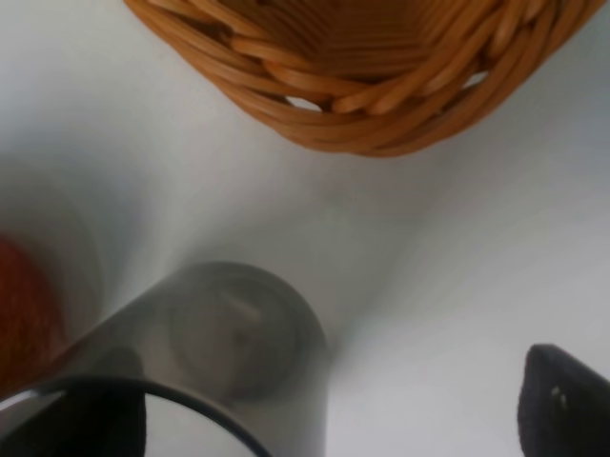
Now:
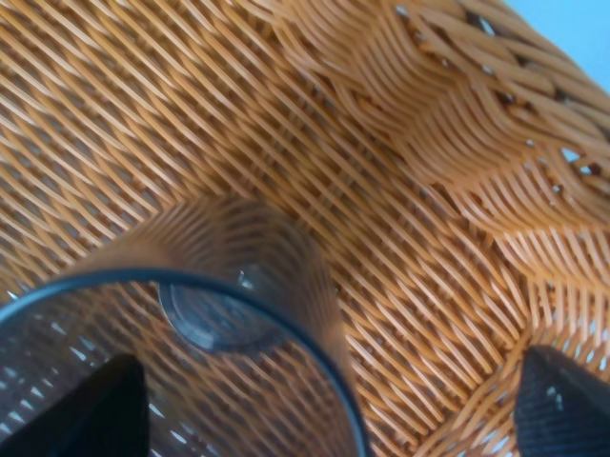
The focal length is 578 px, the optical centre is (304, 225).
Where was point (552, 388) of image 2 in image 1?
on the gripper
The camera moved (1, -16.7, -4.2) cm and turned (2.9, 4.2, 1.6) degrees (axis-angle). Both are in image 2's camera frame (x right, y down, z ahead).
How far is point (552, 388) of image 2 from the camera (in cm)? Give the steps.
Same point in image 1: it moves with the camera, so can't triangulate
Depth by eye ≈ 9.5 cm
